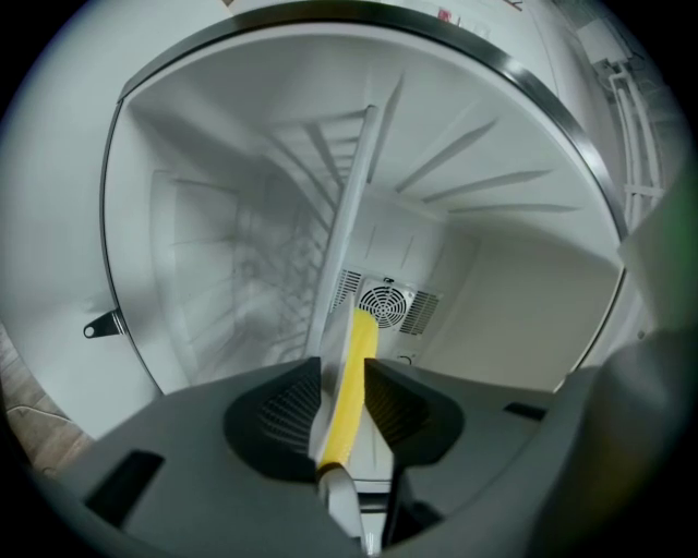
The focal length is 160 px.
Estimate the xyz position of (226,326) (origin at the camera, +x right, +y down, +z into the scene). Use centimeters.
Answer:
(-21.0, 8.2, 24.0)

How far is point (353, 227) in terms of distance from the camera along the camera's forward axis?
0.793 ft

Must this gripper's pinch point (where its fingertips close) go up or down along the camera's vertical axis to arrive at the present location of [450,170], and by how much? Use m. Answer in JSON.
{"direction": "up", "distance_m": 0.130}

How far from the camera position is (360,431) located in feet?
0.704

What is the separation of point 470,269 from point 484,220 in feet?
0.364

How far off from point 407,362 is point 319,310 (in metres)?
0.304

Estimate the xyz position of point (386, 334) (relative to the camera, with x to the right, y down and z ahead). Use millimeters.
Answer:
(73, 105, 299)

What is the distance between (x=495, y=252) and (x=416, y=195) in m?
0.153

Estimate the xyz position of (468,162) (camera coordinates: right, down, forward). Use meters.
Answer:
(0.072, -0.070, 0.073)

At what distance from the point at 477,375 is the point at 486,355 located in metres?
0.032

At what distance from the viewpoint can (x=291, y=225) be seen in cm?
24.2

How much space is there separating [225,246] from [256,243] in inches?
2.38

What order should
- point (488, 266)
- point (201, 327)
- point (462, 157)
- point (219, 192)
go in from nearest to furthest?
1. point (462, 157)
2. point (219, 192)
3. point (201, 327)
4. point (488, 266)

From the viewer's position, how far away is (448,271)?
0.253m

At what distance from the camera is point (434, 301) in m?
0.272

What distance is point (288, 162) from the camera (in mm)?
170

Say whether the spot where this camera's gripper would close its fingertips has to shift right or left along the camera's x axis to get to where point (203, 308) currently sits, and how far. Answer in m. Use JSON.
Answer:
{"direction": "left", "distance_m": 0.205}

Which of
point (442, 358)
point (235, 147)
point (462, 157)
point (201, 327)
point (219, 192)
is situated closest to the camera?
point (462, 157)

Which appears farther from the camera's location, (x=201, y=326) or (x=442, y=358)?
(x=442, y=358)

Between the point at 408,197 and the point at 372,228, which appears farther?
the point at 372,228

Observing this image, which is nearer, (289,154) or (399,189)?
(289,154)

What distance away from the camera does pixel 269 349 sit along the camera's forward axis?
32.0 cm

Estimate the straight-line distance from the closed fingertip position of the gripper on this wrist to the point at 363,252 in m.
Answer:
0.174

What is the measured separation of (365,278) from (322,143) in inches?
7.77

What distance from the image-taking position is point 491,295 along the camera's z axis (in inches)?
7.66

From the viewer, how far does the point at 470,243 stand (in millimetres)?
234

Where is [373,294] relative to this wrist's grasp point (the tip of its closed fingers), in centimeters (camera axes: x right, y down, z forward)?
(3.3, -2.8, 15.5)
